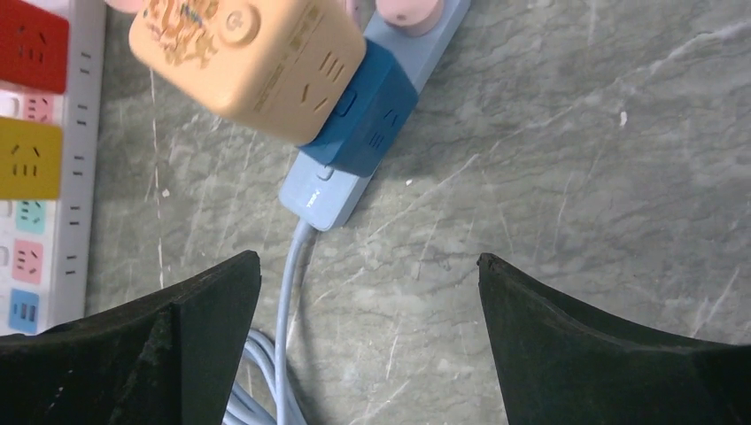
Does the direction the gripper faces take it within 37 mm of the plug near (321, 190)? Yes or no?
no

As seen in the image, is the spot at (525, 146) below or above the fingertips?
above

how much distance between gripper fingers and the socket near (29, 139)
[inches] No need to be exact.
about 12 in

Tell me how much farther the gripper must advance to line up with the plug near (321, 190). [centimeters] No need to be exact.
about 8 cm

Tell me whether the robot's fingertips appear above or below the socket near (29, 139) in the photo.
below

